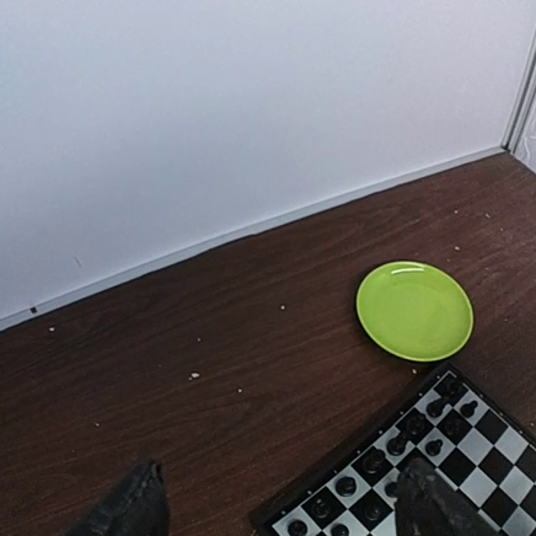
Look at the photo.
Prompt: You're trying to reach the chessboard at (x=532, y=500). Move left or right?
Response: Right.

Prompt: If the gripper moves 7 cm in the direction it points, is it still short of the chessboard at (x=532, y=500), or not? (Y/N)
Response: Y.

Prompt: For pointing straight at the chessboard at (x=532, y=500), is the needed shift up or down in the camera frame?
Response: Down.

